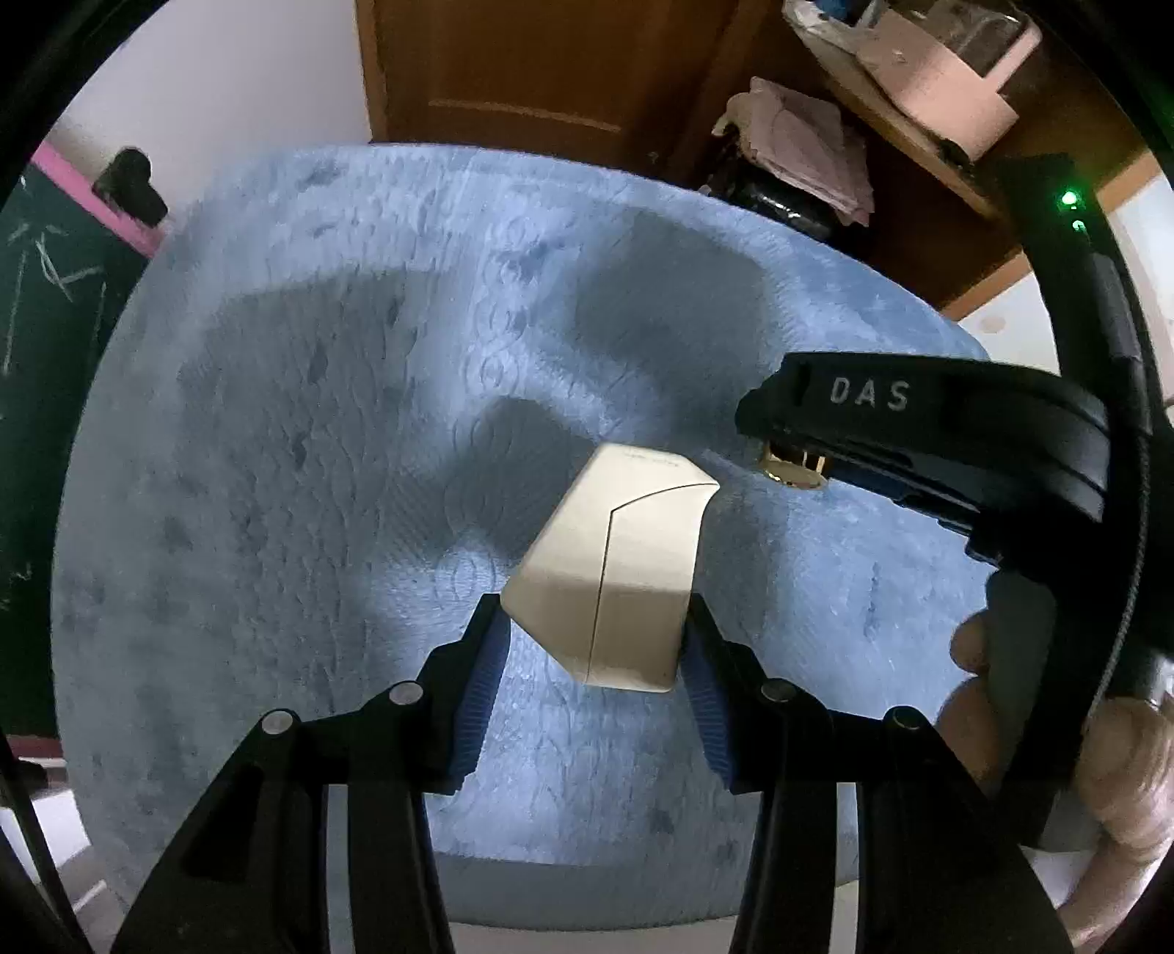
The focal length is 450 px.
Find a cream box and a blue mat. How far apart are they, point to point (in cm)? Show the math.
Cream box: pixel (613, 569), depth ~ 10.0 cm
Blue mat: pixel (294, 441), depth ~ 16.3 cm
Gap across the image ~ 13.7 cm
Depth gap = 16.3 - 10.0 = 6.3 cm
Straight-line distance = sqrt(gap across the image**2 + depth gap**2) = sqrt(13.7**2 + 6.3**2) = 15.1 cm
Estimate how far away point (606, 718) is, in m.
0.164
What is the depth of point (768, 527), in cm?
19.3
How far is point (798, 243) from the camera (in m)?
0.240
